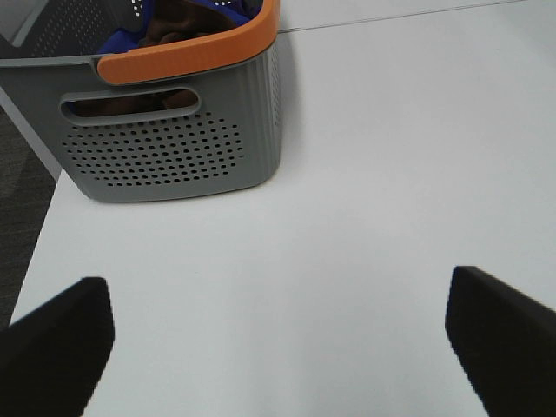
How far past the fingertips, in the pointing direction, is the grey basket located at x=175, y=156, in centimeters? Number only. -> 30.7
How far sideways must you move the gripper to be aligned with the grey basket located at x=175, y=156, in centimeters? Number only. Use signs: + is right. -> -9.5
